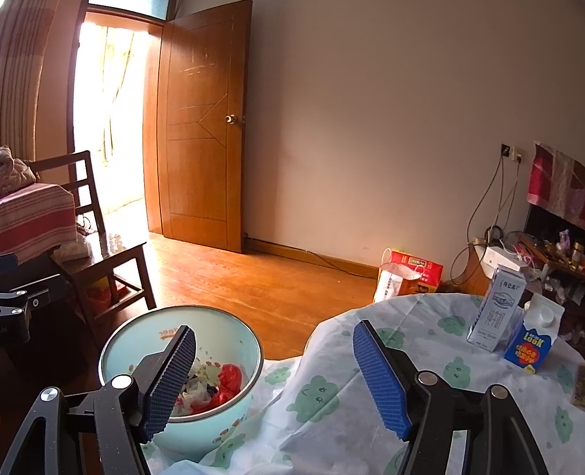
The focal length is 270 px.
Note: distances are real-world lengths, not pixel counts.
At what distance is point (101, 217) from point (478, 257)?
204.9 cm

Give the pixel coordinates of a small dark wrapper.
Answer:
(583,385)

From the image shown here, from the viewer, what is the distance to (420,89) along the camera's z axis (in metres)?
1.317

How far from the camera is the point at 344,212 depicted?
1.734 meters

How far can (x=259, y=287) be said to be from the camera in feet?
5.178

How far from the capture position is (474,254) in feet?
4.565

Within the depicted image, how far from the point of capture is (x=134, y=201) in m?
3.285

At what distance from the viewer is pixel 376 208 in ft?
5.423

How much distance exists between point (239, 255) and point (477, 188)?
1690 mm

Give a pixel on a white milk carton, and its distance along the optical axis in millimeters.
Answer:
(495, 317), 316 millimeters

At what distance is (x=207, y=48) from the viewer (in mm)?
1518

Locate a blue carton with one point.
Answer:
[532, 333]

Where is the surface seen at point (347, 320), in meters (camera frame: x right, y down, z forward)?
(0.083, 0.122, 0.383)

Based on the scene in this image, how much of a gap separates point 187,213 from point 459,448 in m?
2.149

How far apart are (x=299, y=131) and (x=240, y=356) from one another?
1546 millimetres

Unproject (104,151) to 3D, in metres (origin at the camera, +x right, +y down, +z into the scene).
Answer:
(-2.316, -1.131, 2.681)

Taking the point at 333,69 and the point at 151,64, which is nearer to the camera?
the point at 333,69

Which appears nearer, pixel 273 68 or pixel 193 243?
pixel 273 68

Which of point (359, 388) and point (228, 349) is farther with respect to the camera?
point (228, 349)

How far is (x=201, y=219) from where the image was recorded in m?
1.998
